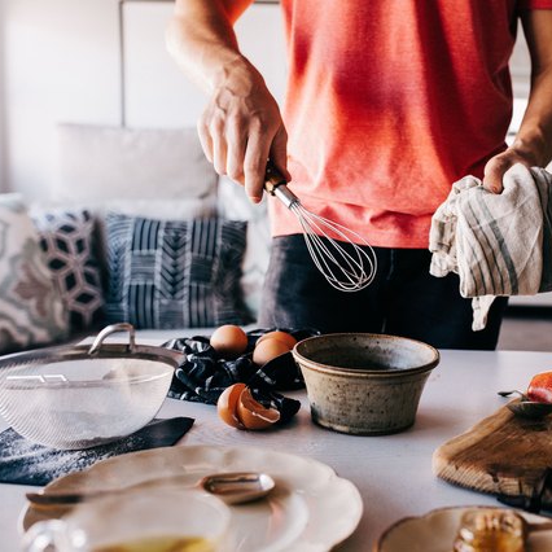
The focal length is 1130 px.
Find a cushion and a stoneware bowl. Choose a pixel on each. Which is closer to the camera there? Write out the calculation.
Cushion: at (134, 171), depth ≈ 378.1 cm
Stoneware bowl: at (364, 380), depth ≈ 121.5 cm
Depths: 121.5 < 378.1
Closer to the camera: stoneware bowl
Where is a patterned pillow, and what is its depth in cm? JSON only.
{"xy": [174, 271], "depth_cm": 315.4}
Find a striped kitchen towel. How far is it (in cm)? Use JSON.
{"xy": [503, 239], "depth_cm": 134.4}
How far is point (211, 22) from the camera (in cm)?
155.6
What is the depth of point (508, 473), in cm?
112.0
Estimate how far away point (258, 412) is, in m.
1.256
